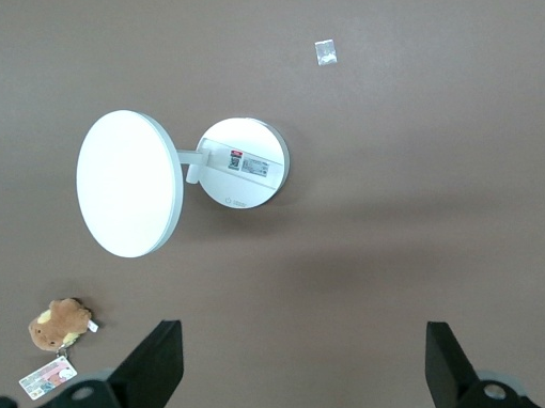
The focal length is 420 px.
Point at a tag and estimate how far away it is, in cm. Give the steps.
Pixel: (48, 377)
Edge pixels: (25, 391), (70, 363)
Apparent size = sqrt((70 - 25)^2 + (391 - 363)^2) = 53 px
True size: about 8.2 cm
Distance from the camera = focal length * true size / apparent size = 420 * 8.2 / 53 = 65.0 cm
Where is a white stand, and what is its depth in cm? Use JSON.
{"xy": [237, 162], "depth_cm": 53.3}
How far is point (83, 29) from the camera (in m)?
0.552
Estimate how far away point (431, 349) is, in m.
0.142
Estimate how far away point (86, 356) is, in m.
0.618
